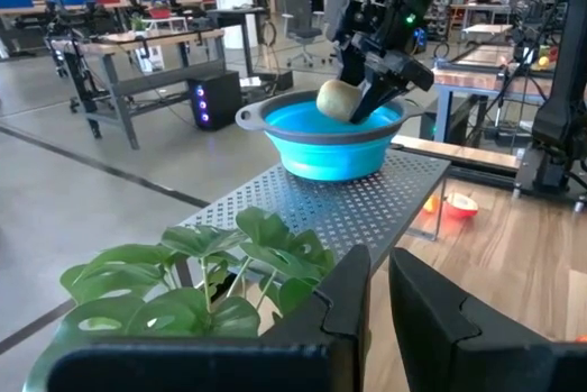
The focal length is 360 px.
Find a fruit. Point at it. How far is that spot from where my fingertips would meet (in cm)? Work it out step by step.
Where the fingertips would meet: pixel (378, 268), depth ~ 11.0 cm
Fruit: pixel (341, 100), depth ~ 44.8 cm
Forward = object depth - fingertip depth = 44.8 - 11.0 = 33.8 cm
Right of the fingertips ~ -1.4 cm
Down from the fingertips ~ -14.8 cm
Distance = sqrt(forward**2 + right**2 + down**2) = sqrt(33.8**2 + (-1.4)**2 + (-14.8)**2) = 36.9 cm
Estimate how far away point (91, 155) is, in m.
3.01
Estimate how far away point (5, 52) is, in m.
4.76
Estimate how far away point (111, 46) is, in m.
2.71
